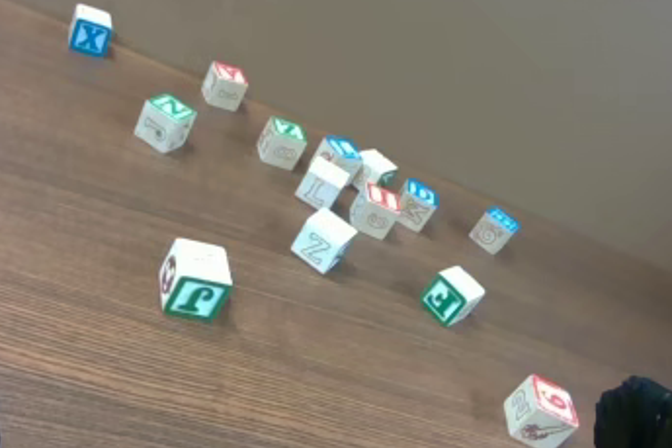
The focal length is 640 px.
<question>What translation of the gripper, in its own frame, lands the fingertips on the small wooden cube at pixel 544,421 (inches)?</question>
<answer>Right: 5.6 in, down: 8.8 in and forward: 8.4 in</answer>
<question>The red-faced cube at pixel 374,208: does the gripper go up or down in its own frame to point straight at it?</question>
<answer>Down</answer>
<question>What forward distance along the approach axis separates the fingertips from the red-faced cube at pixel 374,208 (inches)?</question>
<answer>14.8 in</answer>
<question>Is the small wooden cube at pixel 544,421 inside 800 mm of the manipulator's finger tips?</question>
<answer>Yes</answer>
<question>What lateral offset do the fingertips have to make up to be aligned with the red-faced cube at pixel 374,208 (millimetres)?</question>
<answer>Right: 50 mm</answer>
